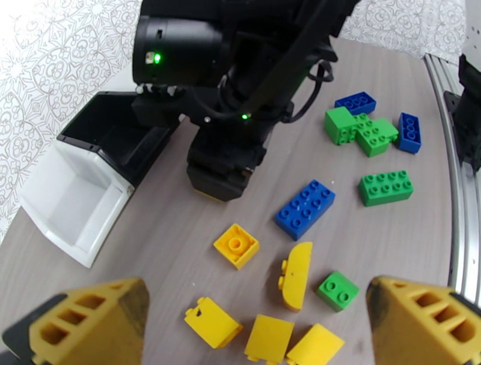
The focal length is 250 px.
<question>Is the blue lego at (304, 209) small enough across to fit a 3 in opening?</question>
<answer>Yes</answer>
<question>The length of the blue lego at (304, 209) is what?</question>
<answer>Roughly 6.7 cm</answer>
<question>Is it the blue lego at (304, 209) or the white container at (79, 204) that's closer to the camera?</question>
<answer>The blue lego</answer>
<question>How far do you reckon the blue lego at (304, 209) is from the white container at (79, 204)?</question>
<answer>Roughly 33.0 cm</answer>
